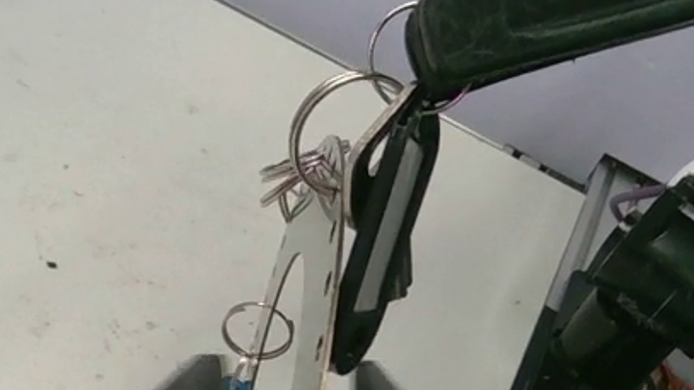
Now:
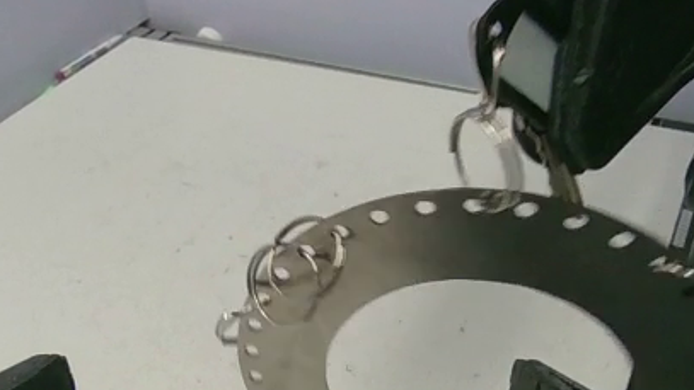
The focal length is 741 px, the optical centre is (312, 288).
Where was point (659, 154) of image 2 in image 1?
[544, 207]
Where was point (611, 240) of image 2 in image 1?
moved
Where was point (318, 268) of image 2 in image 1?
moved
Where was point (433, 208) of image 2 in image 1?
moved
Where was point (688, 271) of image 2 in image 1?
moved
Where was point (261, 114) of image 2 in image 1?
[135, 31]
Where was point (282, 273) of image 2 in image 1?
moved
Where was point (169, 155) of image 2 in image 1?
[9, 43]
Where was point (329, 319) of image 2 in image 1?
moved
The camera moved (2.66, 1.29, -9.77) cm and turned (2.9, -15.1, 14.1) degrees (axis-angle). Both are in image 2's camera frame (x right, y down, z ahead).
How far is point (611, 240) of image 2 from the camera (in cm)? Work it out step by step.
In image 1: it moved, so can't triangulate
Depth by eye ≈ 16.0 cm
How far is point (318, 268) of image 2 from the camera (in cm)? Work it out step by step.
In image 1: it moved, so can't triangulate
Depth by eye ≈ 18.4 cm
